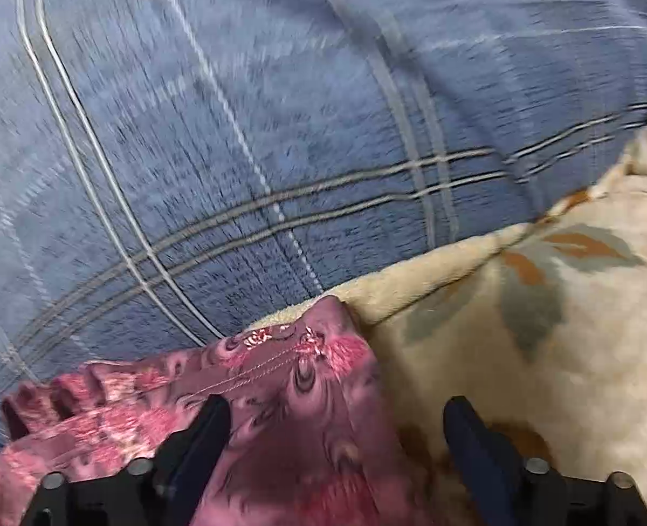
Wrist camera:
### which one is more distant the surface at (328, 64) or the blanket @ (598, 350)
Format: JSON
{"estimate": "surface at (328, 64)"}

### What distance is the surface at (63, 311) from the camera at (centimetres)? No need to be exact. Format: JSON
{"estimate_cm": 16}

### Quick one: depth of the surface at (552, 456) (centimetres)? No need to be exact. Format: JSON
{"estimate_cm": 8}

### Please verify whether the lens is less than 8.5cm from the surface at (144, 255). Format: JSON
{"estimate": false}

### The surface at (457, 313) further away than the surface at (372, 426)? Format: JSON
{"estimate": true}

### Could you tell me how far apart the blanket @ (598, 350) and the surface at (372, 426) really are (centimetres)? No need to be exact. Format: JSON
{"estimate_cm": 10}

